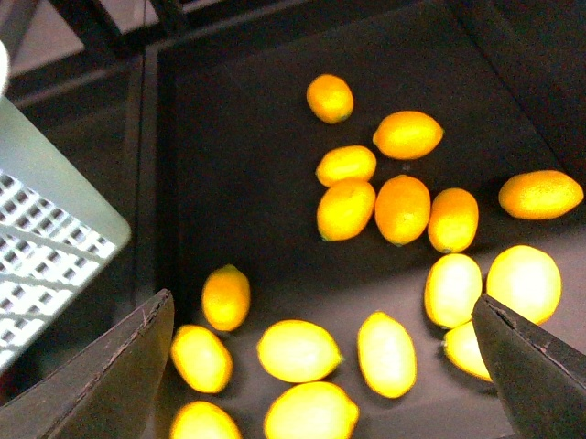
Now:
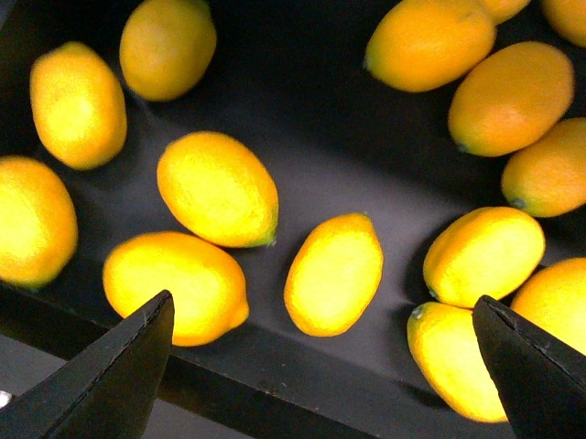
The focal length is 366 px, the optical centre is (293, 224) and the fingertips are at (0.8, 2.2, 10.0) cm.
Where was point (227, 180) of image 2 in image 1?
[299, 341]
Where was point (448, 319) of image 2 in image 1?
[461, 335]
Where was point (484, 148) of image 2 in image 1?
[409, 237]
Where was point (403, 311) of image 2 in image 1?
[441, 349]
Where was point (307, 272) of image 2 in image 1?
[370, 363]
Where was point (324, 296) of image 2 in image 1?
[388, 368]
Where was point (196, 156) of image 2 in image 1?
[277, 341]
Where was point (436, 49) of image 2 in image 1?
[350, 213]
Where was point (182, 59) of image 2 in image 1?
[237, 298]
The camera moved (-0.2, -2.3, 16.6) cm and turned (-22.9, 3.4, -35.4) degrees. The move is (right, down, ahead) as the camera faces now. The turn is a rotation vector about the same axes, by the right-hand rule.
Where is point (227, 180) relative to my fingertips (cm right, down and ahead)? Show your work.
In image 1: (299, 341)
Lens distortion: small
Corrected for the turn = (299, 341) rotated by (22.9, -3.4, 35.4) degrees = (255, 176)
Shift in x = 255 − 227 = 28 px
Pixels from centre = 255 − 293 = -38 px
Depth = (focal length × move right − pixels from centre × move ahead) / shift = (366 × (-0.2) − (-38) × 16.6) / 28 = (-73.2 − (-630.8)) / 28 = 557.6 / 28 = 19.9 cm
Right of the camera = (x − centre x) × depth / focal length = (227 − 293) × 19.9 / 366 = -3.6 cm
Down from the camera = (y − centre y) × depth / focal length = (180 − 224) × 19.9 / 366 = -2.4 cm
From the fingertips = (right, down, depth) − fingertips = (-3.6, -2.4, 19.9) − (0.8, 2.2, 10.0) = (-4.4, -4.6, 9.9) cm
Between the fingers? no
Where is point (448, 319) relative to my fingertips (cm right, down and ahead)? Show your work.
In image 1: (461, 335)
Lens distortion: small
Corrected for the turn = (461, 335) rotated by (22.9, -3.4, 35.4) degrees = (380, 256)
Shift in x = 380 − 448 = -68 px
Pixels from centre = 380 − 293 = 87 px
Depth = (focal length × move right − pixels from centre × move ahead) / shift = (366 × (-0.2) − 87 × 16.6) / (-68) = (-73.2 − 1444.2) / (-68) = -1517.4 / (-68) = 22.3 cm
Right of the camera ≈ 9.5 cm
Down from the camera ≈ 5.9 cm
From the fingertips = (right, down, depth) − fingertips = (9.5, 5.9, 22.3) − (0.8, 2.2, 10.0) = (8.7, 3.7, 12.3) cm
Between the fingers? no
